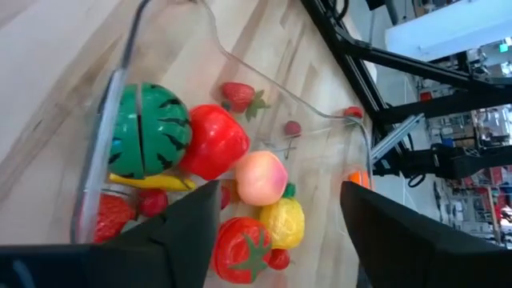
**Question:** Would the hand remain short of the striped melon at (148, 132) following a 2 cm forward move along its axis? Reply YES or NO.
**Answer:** YES

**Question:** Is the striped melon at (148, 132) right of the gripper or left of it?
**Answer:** Left

